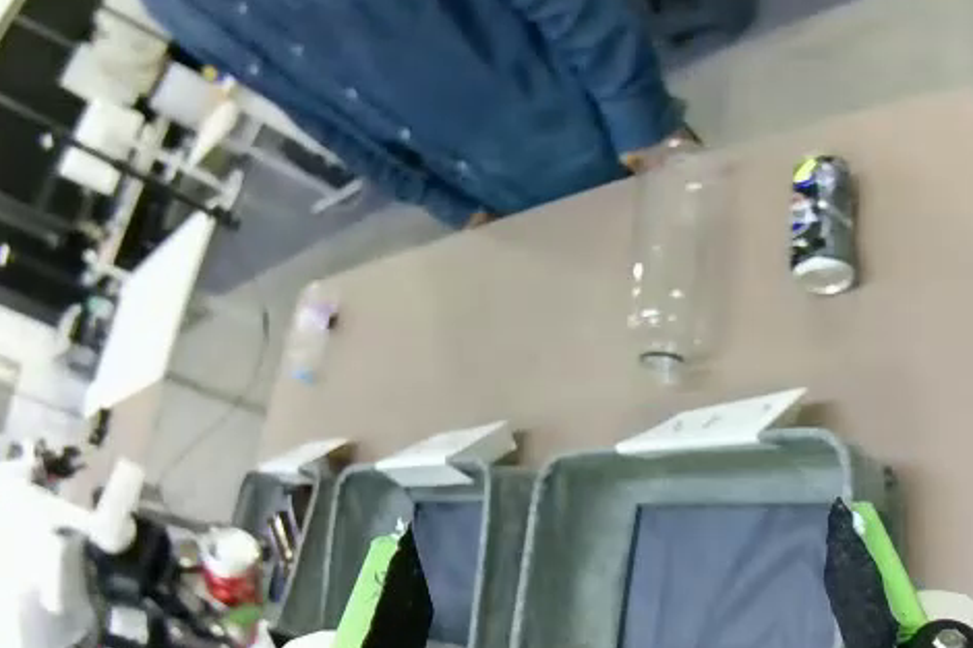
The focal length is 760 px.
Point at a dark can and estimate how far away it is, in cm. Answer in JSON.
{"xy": [822, 222], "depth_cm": 60.3}
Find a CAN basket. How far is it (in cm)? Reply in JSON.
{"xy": [740, 617], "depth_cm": 57.2}
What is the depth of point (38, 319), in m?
4.788
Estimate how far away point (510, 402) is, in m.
0.852
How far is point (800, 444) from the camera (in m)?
0.502
